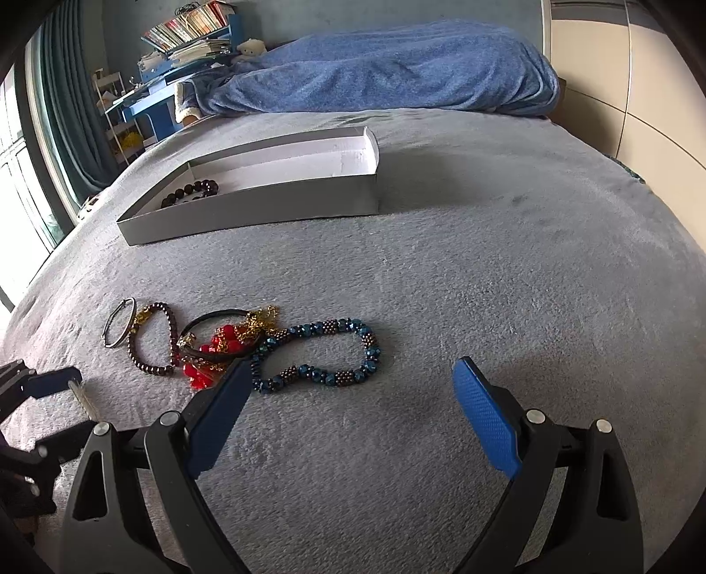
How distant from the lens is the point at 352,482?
0.09m

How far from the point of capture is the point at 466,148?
353mm

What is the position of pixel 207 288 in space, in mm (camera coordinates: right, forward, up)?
(-105, 181, 1)

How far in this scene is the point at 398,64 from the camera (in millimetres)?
653

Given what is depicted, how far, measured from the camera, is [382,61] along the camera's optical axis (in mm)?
652

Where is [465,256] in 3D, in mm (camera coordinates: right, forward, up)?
(82, 179, 23)

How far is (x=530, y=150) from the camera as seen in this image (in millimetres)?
361

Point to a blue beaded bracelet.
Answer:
(329, 352)

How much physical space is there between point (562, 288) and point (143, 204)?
448 mm

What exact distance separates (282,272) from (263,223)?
7.1 cm

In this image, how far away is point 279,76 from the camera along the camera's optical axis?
71.8 centimetres

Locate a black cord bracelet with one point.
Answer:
[212, 318]

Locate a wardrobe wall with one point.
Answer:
(640, 66)

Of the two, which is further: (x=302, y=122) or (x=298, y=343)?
(x=302, y=122)

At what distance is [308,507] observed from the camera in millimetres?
84

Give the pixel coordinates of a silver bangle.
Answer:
(118, 329)

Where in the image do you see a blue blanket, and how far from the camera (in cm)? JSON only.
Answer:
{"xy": [388, 66], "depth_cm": 65.0}

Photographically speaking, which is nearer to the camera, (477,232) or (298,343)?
(298,343)

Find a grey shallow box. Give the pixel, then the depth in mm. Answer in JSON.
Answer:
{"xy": [265, 208], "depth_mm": 217}

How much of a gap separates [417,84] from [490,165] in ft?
1.90

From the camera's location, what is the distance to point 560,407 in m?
0.10

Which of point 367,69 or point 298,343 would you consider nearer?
point 298,343

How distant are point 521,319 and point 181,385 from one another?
0.20 m
